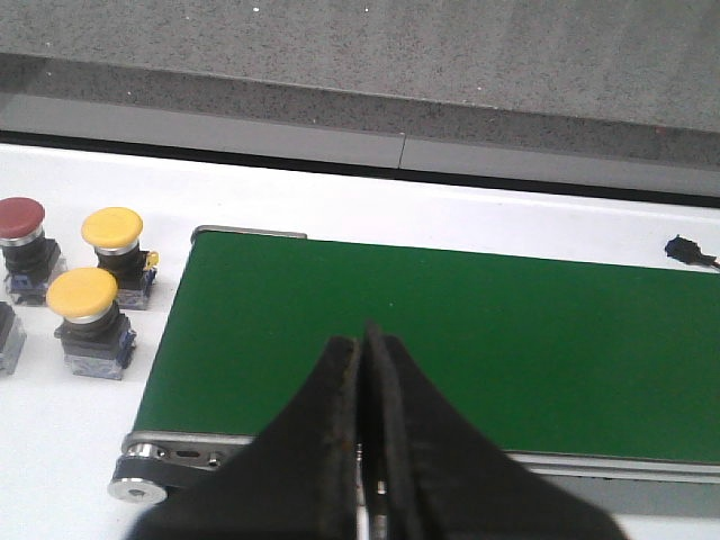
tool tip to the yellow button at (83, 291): 27.1 centimetres.
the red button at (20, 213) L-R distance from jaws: 22.1 centimetres to the left.
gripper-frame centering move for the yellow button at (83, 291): 16.1 centimetres to the left, 6.9 centimetres down.
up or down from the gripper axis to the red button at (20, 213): Down.
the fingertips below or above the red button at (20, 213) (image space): Below.
